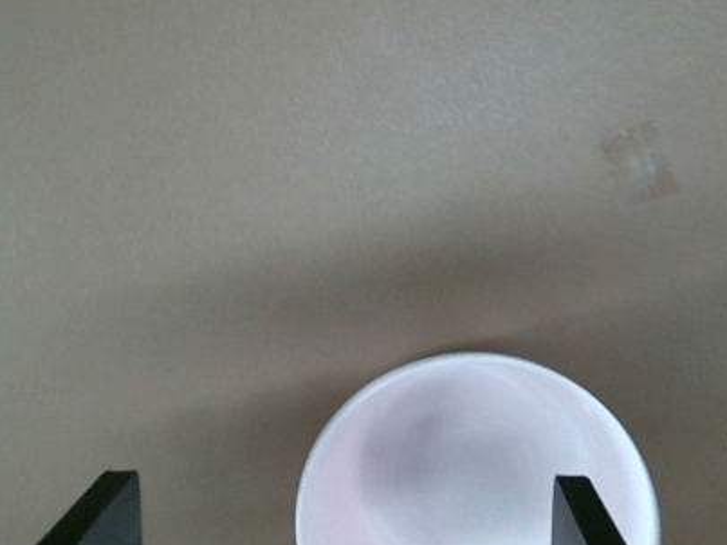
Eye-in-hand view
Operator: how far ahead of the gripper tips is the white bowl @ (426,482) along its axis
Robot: For the fingertips to be even with the white bowl, the arm must advance 0.107 meters.
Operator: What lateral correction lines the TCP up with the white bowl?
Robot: Taken left-right from the claw, the white bowl is located 0.023 meters to the right.
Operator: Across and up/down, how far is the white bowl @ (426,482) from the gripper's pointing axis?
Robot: Aligning the claw with the white bowl @ (426,482) in the tool frame takes 0.023 meters to the right and 0.049 meters down.
